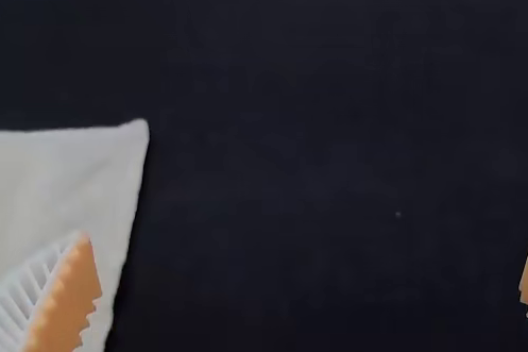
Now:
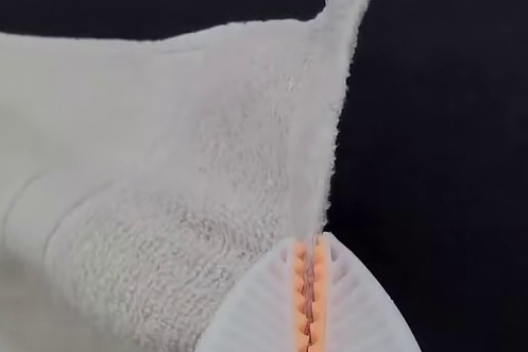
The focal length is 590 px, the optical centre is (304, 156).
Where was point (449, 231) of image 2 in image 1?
out of view
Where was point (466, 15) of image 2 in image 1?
[151, 205]
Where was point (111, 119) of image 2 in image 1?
out of view
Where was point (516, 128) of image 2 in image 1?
[189, 281]
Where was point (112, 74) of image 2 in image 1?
out of view
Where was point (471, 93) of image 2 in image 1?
[156, 262]
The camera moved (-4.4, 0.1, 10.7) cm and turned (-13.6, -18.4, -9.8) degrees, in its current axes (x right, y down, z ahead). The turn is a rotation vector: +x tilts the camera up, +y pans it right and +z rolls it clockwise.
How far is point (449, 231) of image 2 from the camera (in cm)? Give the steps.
Match in image 1: out of view, so can't triangulate
Estimated depth ≈ 19.3 cm
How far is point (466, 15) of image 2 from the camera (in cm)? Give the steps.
Match in image 1: (151, 205)
Lens distortion: too large to triangulate
Estimated depth ≈ 22.9 cm
